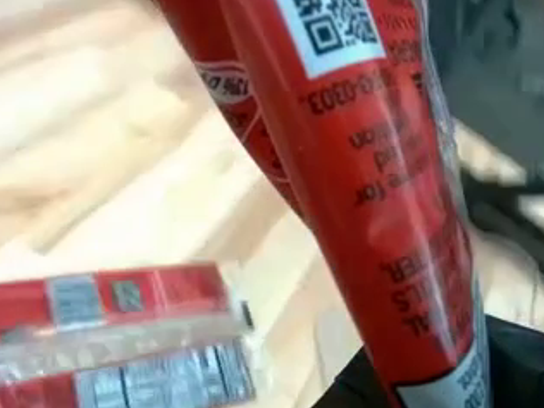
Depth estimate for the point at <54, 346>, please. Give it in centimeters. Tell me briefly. Estimated at 35.7 cm.
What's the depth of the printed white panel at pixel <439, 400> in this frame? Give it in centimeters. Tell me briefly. Looks like 6.1 cm.
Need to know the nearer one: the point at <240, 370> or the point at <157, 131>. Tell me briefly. The point at <240, 370> is the nearer one.
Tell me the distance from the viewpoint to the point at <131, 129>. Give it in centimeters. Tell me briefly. Estimated at 53.7 cm.
